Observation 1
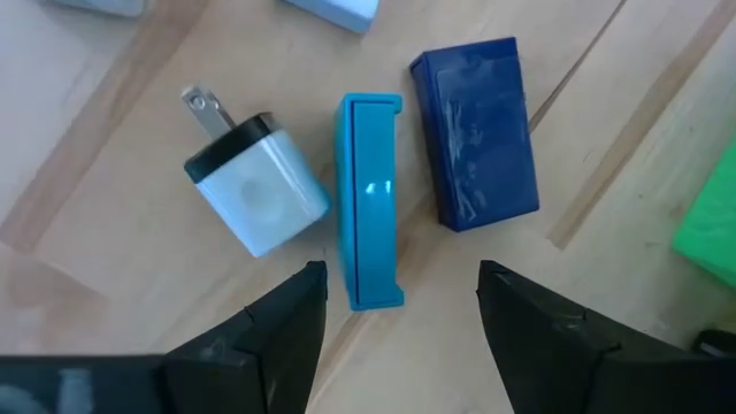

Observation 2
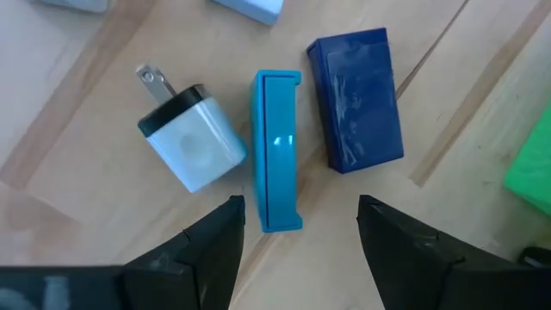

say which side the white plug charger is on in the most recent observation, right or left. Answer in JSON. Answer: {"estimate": "left"}
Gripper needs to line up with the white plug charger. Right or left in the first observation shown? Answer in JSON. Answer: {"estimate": "left"}
